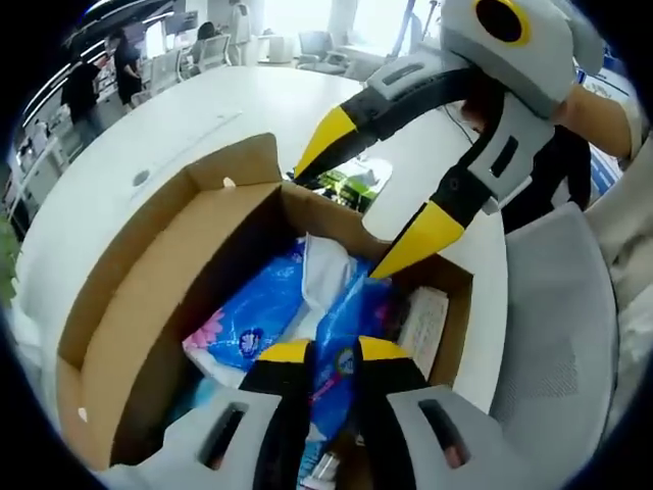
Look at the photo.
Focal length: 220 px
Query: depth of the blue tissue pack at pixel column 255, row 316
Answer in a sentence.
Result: Along the camera's viewing axis, the blue tissue pack at pixel column 255, row 316 is 11.2 cm out.
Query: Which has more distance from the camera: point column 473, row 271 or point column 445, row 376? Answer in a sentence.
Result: Comparing point column 445, row 376 with point column 473, row 271, the object at greater depth is point column 473, row 271.
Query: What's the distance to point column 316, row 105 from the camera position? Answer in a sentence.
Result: From the look of it, point column 316, row 105 is 41.9 cm from the camera.
